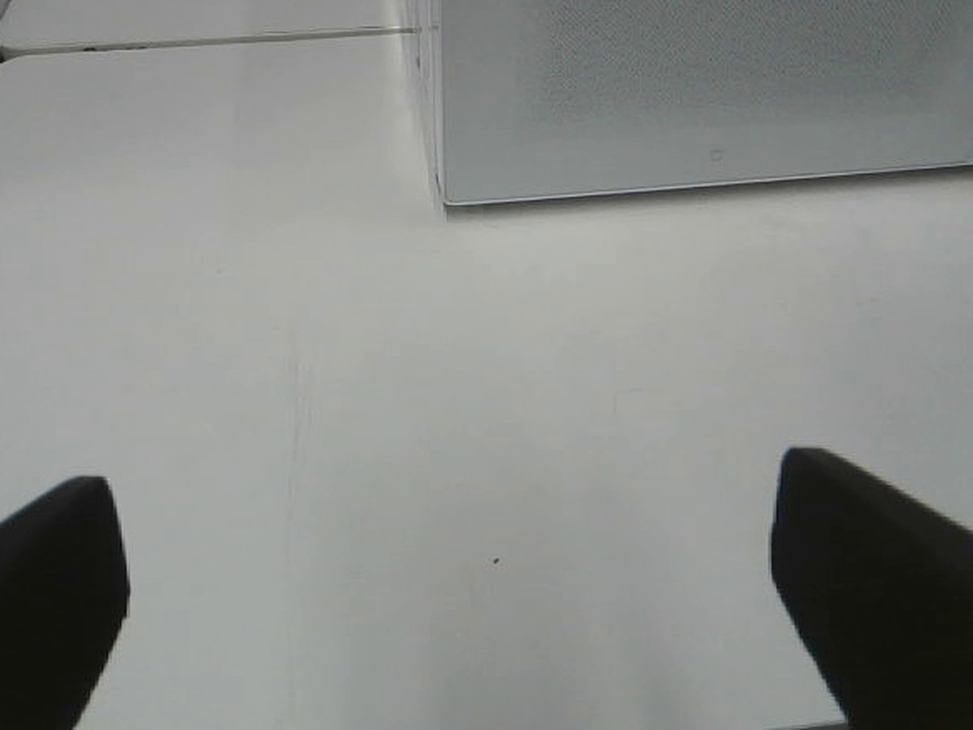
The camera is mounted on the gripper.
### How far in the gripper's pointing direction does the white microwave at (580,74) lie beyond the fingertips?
38.4 cm along the approach axis.

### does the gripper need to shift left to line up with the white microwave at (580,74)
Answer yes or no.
no

